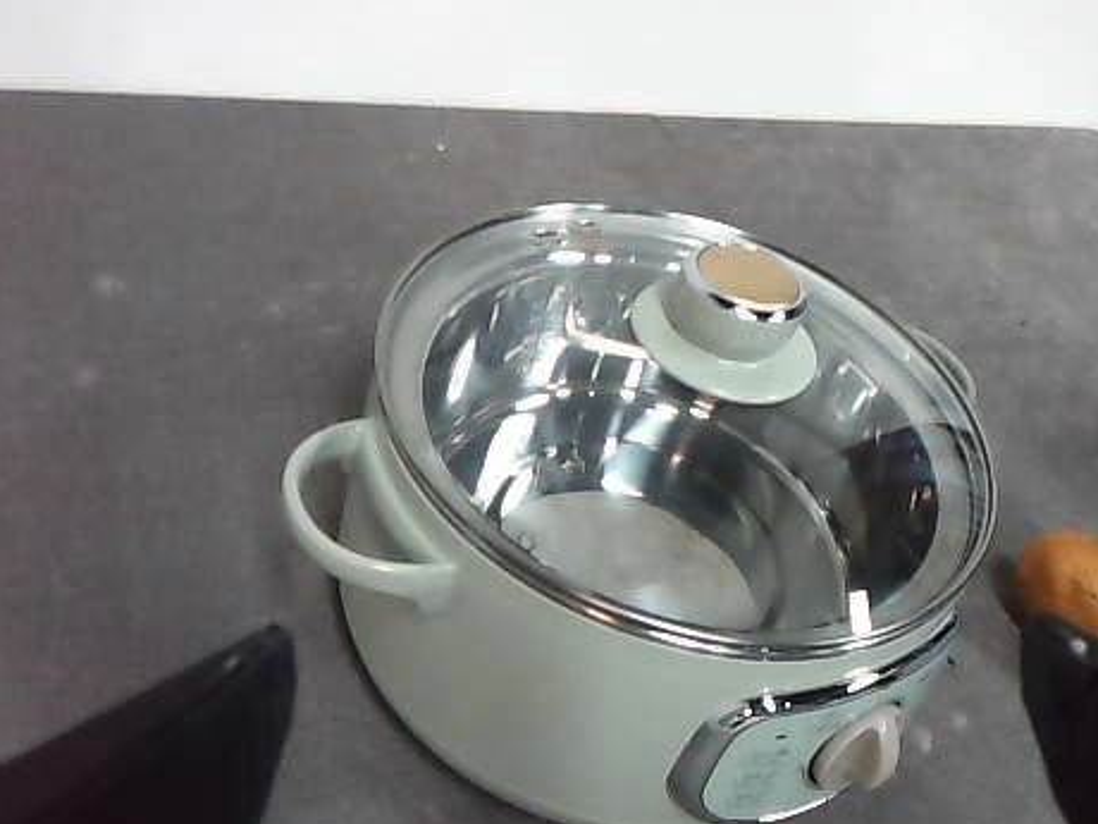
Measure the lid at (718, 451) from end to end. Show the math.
Physical size ≈ 23.1 cm
Edge pixels: (396, 289), (968, 576)
Size in pixels = sqrt((968 - 396)^2 + (576 - 289)^2) = 640 px
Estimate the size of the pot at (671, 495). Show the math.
Physical size ≈ 21.7 cm
Edge pixels: (367, 391), (939, 668)
Size in pixels = sqrt((939 - 367)^2 + (668 - 391)^2) = 636 px
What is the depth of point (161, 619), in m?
0.436
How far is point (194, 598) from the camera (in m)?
0.447
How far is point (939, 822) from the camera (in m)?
0.466
